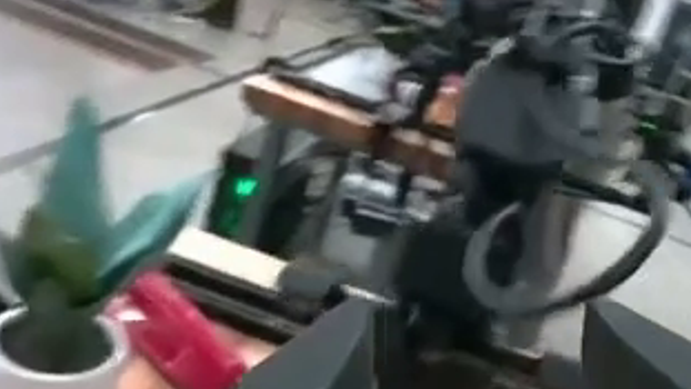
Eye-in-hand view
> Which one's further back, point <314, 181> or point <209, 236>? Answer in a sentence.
Point <314, 181>, it's more distant.
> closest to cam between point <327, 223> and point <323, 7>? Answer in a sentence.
That would be point <327, 223>.
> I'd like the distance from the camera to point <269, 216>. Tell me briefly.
Approximately 2.21 metres.
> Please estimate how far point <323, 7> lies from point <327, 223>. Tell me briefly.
Close to 2.83 metres.
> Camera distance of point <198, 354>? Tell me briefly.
Estimated at 0.66 metres.
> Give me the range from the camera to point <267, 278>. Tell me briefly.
Approximately 0.88 metres.
